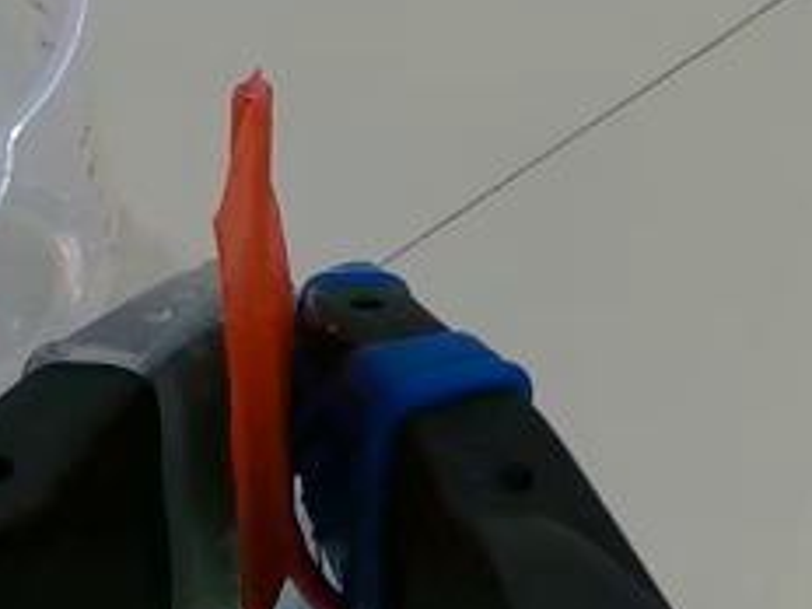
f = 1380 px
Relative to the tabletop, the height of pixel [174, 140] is 0.0 centimetres.
